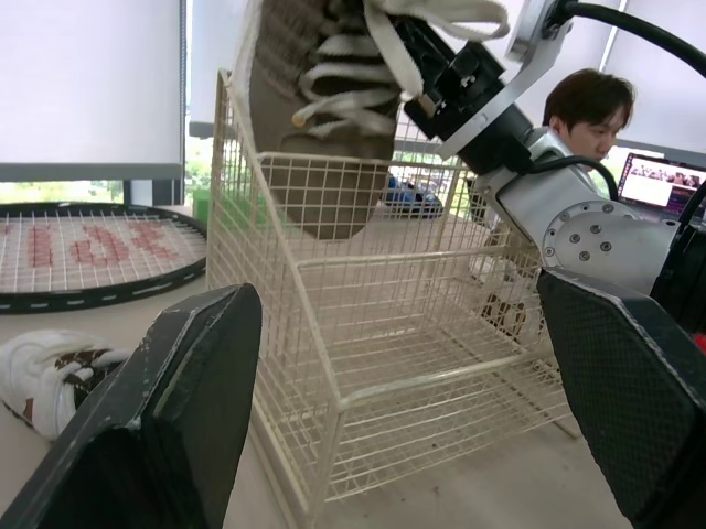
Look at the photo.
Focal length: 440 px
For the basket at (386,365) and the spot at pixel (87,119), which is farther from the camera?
spot at pixel (87,119)

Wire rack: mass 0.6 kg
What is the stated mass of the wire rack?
0.6 kg

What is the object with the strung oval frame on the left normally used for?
It is a racket, which is normally used for hitting a ball or shuttlecock in sport.

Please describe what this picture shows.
A robotic arm and a lace-up shoe appear above a white wire rack, with a racket to the left, a person in the background and two dark gripper fingers in the foreground.

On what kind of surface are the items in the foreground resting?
They are resting on a plain, light-coloured flat surface.

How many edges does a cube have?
Twelve edges

